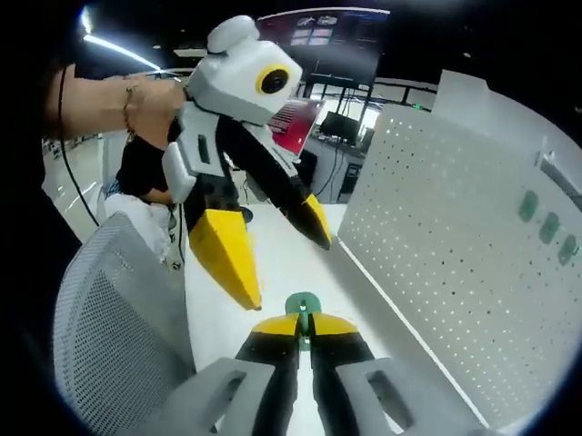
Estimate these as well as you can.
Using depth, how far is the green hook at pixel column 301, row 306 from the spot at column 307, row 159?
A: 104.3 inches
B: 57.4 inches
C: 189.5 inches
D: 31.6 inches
A
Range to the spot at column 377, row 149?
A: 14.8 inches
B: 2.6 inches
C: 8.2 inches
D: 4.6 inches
A
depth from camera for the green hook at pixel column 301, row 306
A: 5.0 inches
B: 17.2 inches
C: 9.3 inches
A
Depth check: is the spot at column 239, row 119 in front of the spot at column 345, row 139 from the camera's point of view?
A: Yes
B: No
A
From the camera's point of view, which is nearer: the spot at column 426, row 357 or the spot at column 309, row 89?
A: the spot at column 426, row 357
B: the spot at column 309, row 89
A
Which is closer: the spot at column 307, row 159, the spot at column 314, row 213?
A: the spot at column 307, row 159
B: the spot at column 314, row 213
B
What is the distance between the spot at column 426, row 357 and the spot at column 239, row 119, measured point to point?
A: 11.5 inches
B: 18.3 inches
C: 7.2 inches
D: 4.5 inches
B
